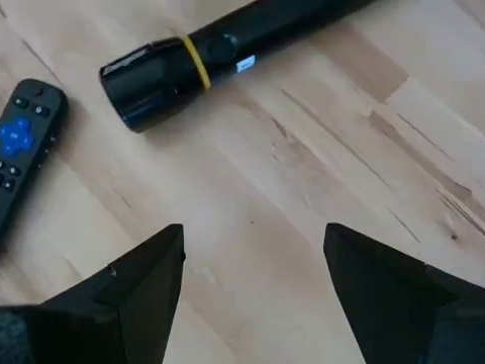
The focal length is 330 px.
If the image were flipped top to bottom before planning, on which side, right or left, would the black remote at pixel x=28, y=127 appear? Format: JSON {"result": "left"}
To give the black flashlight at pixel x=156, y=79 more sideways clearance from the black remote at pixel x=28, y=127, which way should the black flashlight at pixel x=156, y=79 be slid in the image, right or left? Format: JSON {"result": "right"}
